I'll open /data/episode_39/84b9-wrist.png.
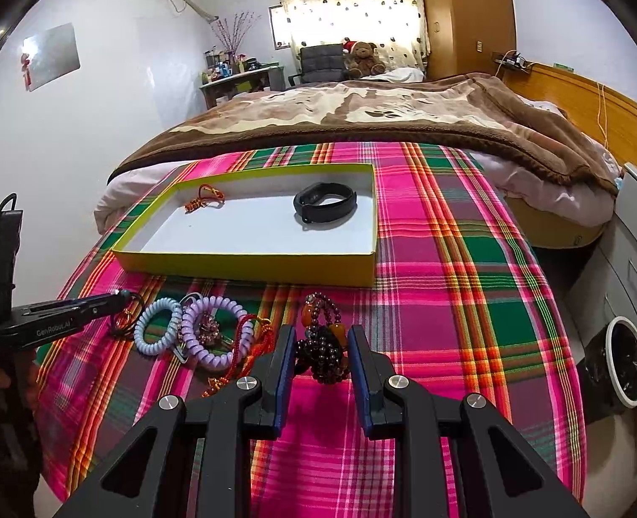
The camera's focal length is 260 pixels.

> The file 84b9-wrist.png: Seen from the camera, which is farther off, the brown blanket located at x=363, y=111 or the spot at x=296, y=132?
the brown blanket located at x=363, y=111
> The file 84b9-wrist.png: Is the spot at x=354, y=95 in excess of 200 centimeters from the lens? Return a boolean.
false
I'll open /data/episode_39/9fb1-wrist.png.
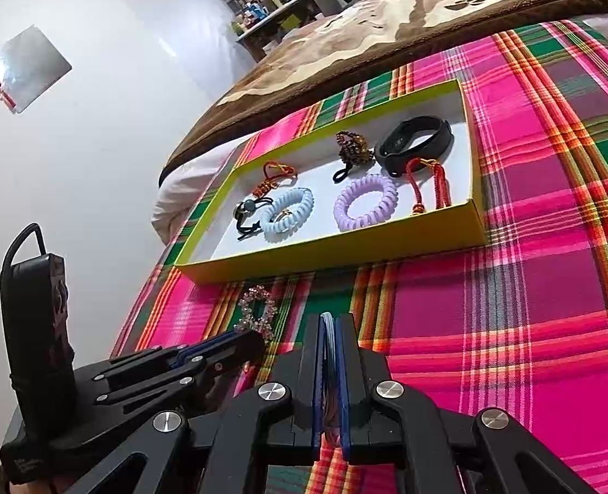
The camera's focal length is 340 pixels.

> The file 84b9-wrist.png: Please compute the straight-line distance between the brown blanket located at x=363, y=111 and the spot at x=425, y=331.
92 centimeters
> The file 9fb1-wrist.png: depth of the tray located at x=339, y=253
21 centimeters
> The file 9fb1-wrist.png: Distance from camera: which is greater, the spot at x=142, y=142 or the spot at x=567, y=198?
the spot at x=142, y=142
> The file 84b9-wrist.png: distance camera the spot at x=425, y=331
16 centimeters
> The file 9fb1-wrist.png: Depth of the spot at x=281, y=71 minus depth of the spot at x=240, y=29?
-127 centimeters
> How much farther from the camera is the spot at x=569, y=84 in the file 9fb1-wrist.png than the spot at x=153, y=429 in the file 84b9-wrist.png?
14 centimeters
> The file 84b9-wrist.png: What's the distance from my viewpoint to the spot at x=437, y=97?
109 centimeters
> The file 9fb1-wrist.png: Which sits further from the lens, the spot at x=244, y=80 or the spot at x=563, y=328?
the spot at x=244, y=80
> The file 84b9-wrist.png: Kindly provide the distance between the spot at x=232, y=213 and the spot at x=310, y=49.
254 centimeters
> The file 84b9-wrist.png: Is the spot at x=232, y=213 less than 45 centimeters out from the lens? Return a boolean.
true
